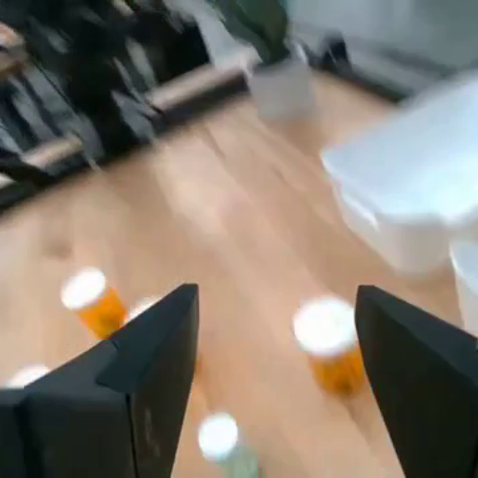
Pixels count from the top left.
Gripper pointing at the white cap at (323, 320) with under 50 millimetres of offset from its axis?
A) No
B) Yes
A
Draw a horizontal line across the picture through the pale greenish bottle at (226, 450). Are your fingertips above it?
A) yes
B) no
A
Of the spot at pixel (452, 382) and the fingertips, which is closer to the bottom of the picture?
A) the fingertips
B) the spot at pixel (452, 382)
B
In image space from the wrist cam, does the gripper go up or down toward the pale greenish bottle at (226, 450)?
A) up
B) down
B
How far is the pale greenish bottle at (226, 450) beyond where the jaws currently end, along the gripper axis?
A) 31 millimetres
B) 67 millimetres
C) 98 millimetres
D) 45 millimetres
C
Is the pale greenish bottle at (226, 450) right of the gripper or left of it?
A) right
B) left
B
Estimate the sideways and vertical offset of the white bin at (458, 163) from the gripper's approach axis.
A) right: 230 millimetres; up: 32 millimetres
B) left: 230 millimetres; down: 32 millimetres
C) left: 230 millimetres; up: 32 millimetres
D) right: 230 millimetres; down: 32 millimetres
D
